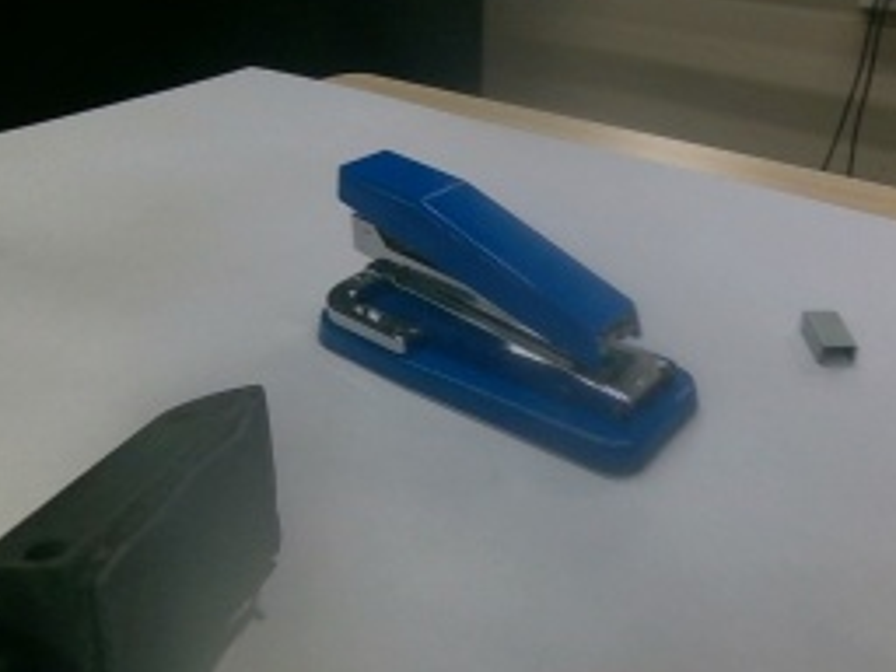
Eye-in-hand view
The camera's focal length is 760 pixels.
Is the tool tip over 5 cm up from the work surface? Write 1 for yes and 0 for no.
1
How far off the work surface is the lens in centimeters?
15.2 cm
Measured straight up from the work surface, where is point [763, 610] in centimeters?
0.0 cm
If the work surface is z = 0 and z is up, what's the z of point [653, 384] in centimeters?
1.6 cm
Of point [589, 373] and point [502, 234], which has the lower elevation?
point [589, 373]
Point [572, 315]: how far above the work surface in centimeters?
3.6 cm
